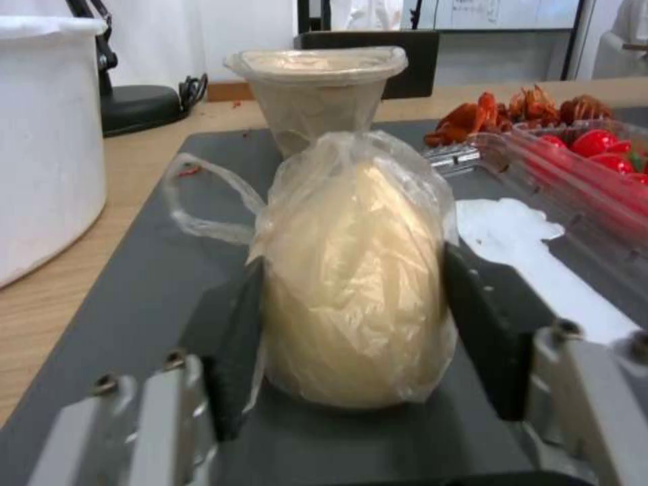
How far from the camera would you say the beige paper bowl at column 313, row 94 is?
Answer: 8.3 inches.
Could you estimate how far point column 100, row 252 is from the camera?
Answer: 7.6 inches.
In this picture, how far from the camera is point column 507, row 38?
Answer: 104.6 inches.
Which of point column 234, row 158 and point column 472, row 52 is the camera farther from?
Answer: Point column 472, row 52.
Give the depth of point column 105, row 133 relative to the camera.
Answer: 15.2 inches.
What distance is there between the beige paper bowl at column 313, row 94 and point column 507, row 38?
Answer: 123.3 inches.
depth from camera for point column 89, row 36
Answer: 7.3 inches.
what's the real distance point column 100, row 252 to point column 105, row 133
Answer: 9.9 inches.
